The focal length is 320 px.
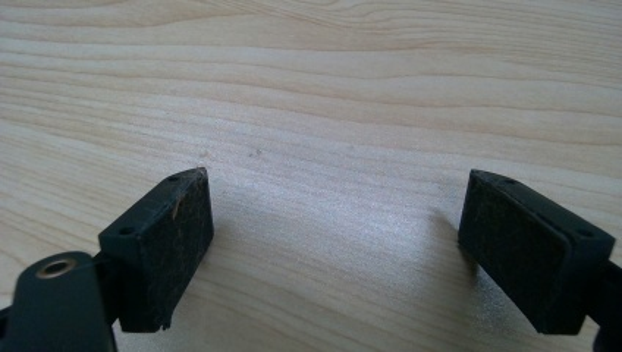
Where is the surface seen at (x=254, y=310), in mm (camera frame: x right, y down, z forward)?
(-18, 43, 103)

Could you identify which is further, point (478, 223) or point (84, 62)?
point (84, 62)

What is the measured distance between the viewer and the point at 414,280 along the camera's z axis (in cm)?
10.6

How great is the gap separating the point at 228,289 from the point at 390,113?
0.310 ft

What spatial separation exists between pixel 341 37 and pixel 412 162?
0.244 ft

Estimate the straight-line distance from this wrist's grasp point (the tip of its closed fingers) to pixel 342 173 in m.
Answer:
0.014

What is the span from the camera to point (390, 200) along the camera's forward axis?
0.119 metres

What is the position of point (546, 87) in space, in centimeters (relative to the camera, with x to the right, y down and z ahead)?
(10.7, -4.0, 14.4)

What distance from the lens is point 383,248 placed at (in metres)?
0.111

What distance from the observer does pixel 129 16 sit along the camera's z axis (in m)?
0.166

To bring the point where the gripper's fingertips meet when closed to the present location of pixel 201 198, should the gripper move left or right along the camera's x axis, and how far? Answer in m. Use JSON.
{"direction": "left", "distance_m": 0.039}

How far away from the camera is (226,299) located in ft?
0.342

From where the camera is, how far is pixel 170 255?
0.073m

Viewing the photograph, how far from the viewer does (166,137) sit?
133 mm

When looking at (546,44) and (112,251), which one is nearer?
(112,251)

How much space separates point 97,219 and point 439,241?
12.4 cm

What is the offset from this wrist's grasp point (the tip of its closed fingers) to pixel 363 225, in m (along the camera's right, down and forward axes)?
(0.010, 0.011, 0.002)

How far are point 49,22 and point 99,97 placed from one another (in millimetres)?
64

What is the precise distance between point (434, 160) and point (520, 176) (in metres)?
0.033

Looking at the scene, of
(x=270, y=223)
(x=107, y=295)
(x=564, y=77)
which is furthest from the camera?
(x=564, y=77)

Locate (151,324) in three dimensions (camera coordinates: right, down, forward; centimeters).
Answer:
(-3.4, 3.2, 6.7)

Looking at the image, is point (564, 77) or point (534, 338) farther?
point (564, 77)

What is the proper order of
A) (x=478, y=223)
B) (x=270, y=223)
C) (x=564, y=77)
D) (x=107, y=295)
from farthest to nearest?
1. (x=564, y=77)
2. (x=270, y=223)
3. (x=478, y=223)
4. (x=107, y=295)

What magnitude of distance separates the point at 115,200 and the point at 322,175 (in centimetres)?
7.9

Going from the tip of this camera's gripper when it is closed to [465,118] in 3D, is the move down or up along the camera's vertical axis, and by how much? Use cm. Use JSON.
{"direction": "up", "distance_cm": 3.1}

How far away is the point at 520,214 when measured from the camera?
73mm

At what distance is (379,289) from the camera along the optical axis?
105 millimetres
